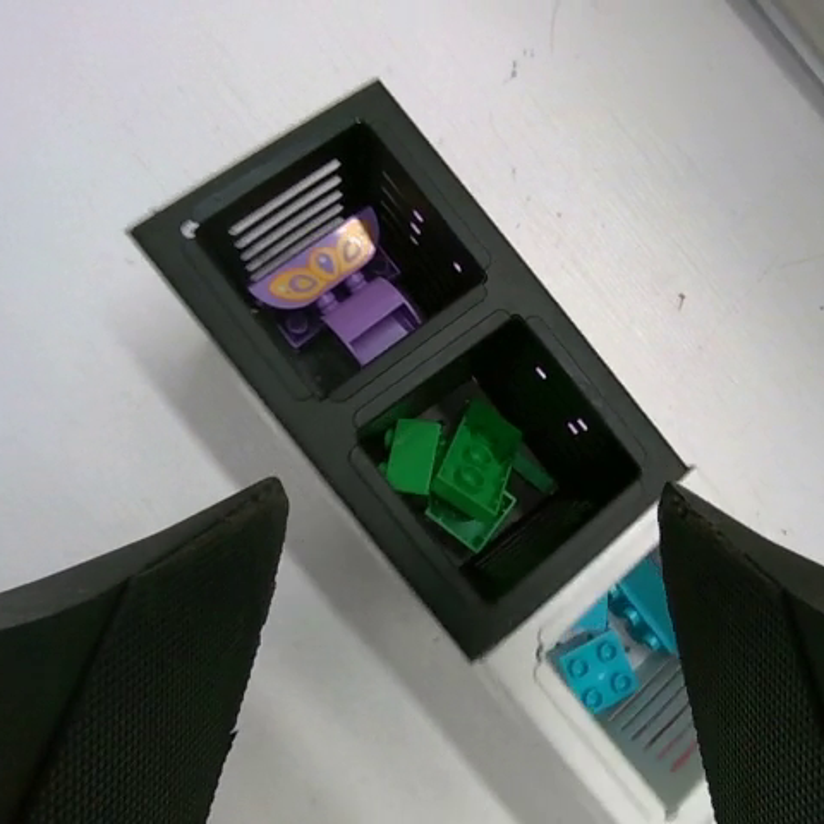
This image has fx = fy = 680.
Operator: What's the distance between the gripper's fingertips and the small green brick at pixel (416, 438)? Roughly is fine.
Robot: Looks like 6 inches.
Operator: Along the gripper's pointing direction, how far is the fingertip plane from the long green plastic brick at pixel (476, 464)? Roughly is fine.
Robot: About 4 inches along the axis.
